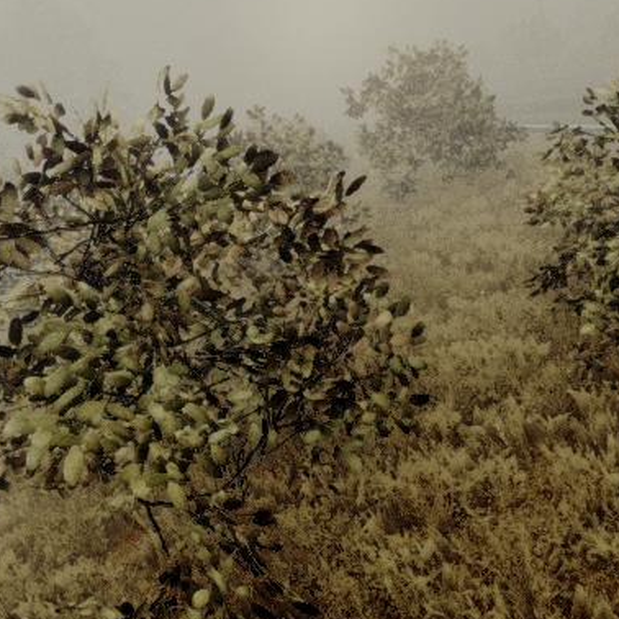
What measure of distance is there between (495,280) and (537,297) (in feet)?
5.88

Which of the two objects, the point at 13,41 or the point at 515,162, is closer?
the point at 515,162

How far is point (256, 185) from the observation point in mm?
2791

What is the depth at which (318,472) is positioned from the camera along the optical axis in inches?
191

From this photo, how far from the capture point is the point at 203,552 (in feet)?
14.6

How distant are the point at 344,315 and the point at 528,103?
19.8 metres

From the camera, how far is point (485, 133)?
37.2 feet

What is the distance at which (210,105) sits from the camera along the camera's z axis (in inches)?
115

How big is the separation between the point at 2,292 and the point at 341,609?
1053cm

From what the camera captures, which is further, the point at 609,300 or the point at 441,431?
the point at 441,431

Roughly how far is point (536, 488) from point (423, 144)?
9.64 metres

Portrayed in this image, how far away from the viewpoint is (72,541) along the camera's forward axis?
5.02 m

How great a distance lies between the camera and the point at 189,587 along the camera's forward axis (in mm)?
4000

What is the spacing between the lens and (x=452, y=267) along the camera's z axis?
824 centimetres

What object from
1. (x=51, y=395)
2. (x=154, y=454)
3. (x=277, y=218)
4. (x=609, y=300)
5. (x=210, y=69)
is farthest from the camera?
(x=210, y=69)

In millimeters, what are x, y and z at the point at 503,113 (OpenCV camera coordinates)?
(7518, -7722, 20498)

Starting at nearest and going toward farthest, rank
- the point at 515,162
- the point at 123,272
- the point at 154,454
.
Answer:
the point at 154,454
the point at 123,272
the point at 515,162

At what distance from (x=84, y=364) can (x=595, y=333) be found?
4118 millimetres

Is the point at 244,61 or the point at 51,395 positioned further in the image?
the point at 244,61

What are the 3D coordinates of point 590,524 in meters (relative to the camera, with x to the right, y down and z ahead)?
(1.85, 1.41, 3.78)
